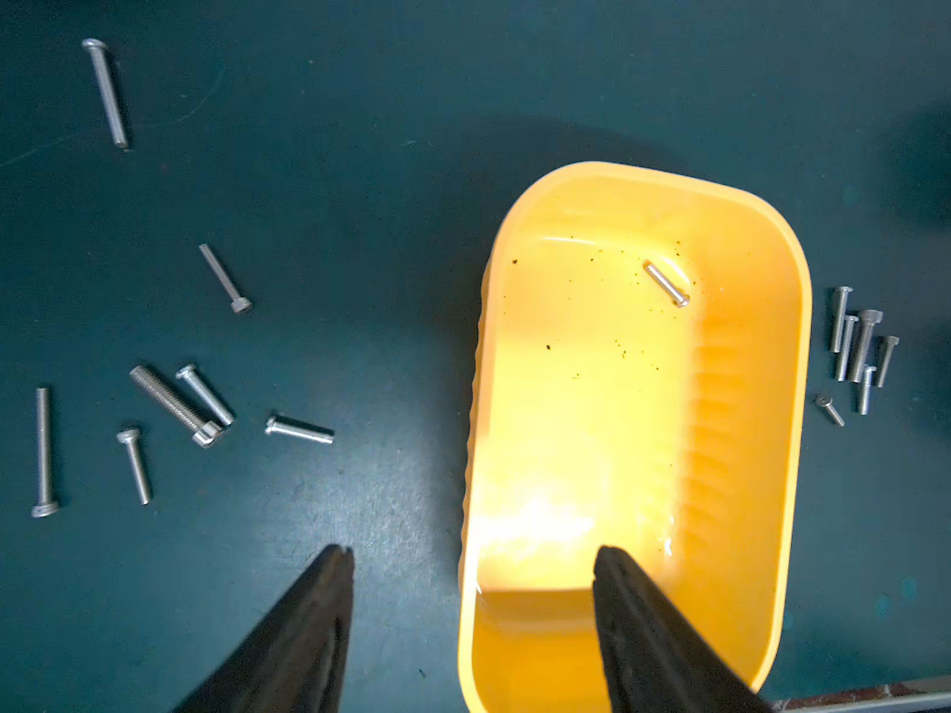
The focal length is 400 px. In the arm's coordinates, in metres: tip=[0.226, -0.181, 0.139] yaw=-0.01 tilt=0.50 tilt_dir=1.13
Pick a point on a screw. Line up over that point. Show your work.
Screw: pixel (205, 429)
Spot straight below the gripper: (425, 440)
Error right in the picture ≈ -0.106 m
Error up in the picture ≈ 0.013 m
Picture right, in the arm's axes = (cos(yaw), sin(yaw)) = (cos(-0.01), sin(-0.01)) = (1.000, -0.010)
Picture up, in the arm's axes = (-sin(yaw), cos(yaw)) = (0.010, 1.000)
Move = error right · picture right + error up · picture up = -0.106 · (1.000, -0.010) + 0.013 · (0.010, 1.000) = (-0.106, 0.014) m
Goal = tip + move = (0.226, -0.181) + (-0.106, 0.014) = (0.120, -0.167) m
Distance to move = √((-0.106)² + 0.014²) = 0.107 m
Lined up before the move (within 0.02 m)? 0.107 ≥ 0.02, so no
